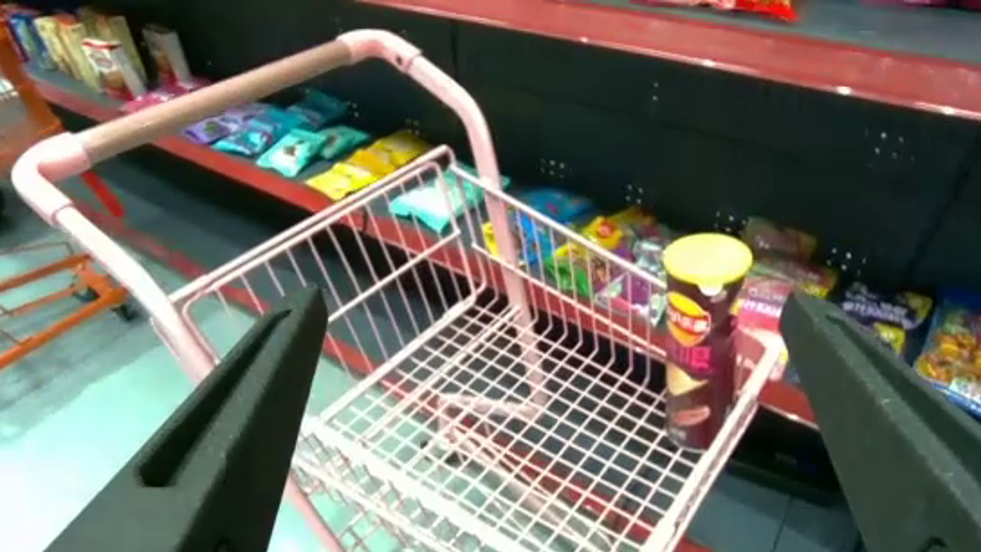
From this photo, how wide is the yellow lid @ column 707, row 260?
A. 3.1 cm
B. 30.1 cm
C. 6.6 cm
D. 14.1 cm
C. 6.6 cm
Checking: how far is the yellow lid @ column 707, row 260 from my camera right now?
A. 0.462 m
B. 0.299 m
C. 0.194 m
A. 0.462 m
